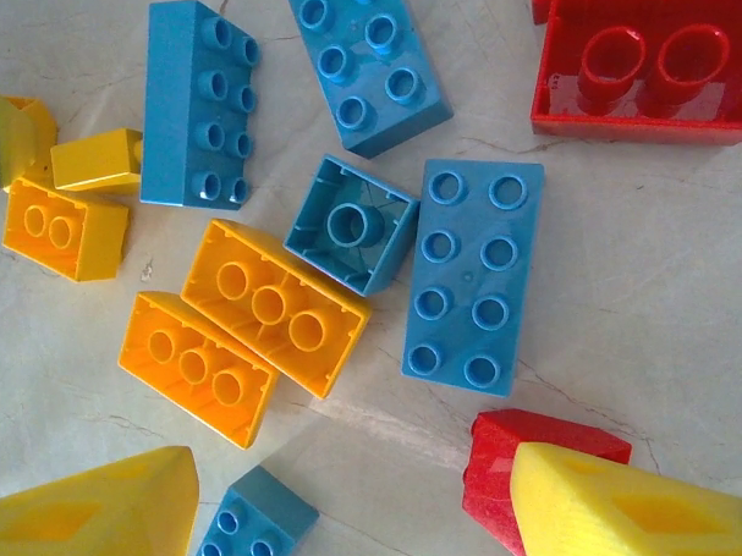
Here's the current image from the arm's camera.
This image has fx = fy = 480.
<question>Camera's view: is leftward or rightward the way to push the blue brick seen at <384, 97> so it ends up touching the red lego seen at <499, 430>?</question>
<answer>rightward</answer>
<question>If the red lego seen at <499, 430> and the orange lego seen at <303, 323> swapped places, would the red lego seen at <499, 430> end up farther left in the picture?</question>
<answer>yes</answer>
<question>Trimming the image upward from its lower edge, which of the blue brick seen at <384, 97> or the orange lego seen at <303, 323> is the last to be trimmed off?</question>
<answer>the blue brick</answer>
